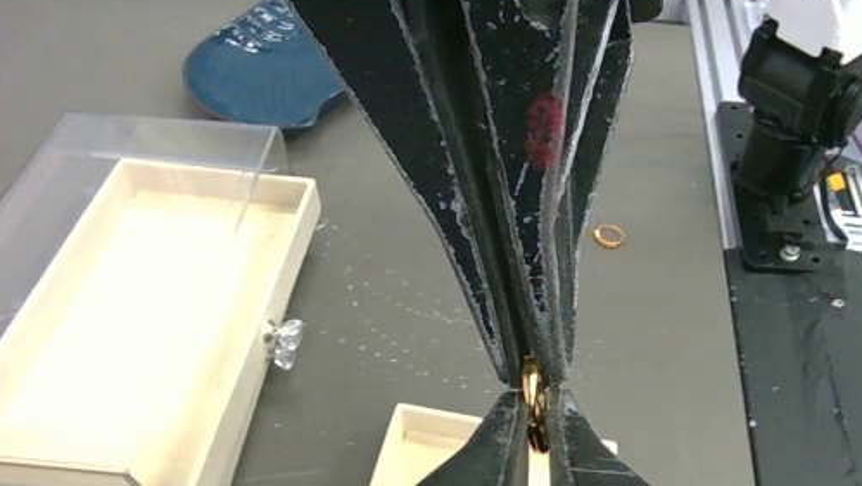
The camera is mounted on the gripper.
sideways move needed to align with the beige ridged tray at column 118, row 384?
9.4 in to the left
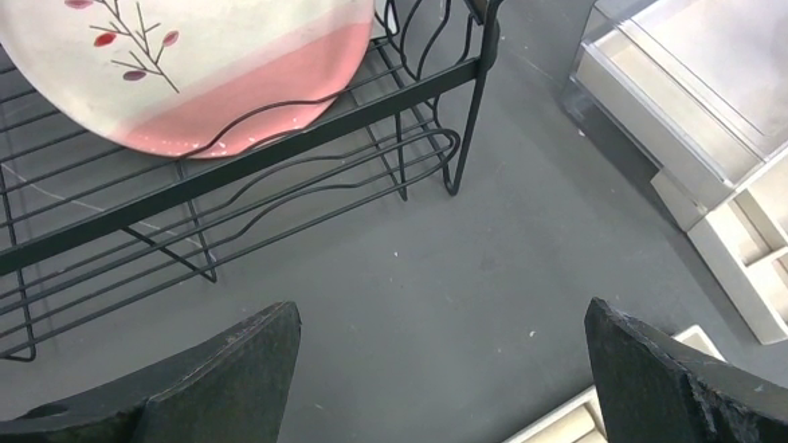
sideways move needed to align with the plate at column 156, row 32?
6.7 in to the left
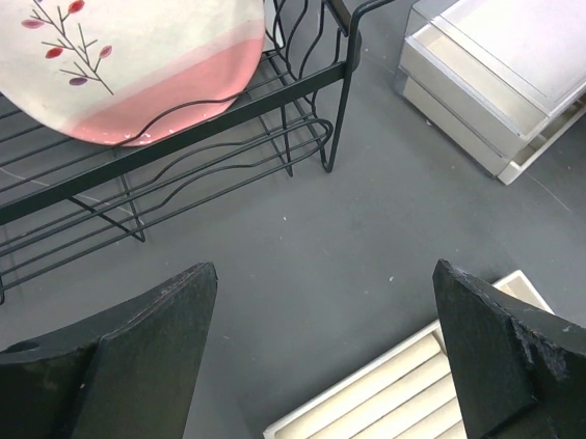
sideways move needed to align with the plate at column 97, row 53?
6.9 in to the left
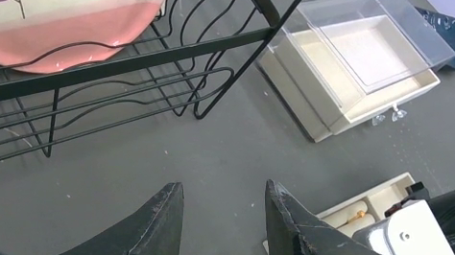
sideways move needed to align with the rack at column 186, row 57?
1.0 in to the left
